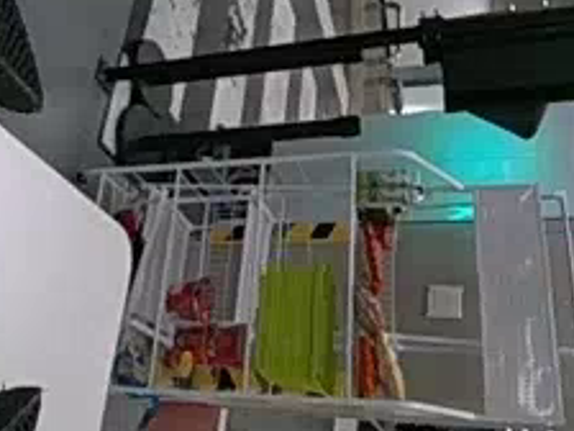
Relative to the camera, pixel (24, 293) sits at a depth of 45cm.
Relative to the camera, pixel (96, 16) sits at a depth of 201cm.
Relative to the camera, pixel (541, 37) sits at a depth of 170cm.
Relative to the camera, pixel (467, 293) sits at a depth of 212cm.
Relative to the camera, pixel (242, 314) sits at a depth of 187cm.
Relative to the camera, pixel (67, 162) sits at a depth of 181cm.
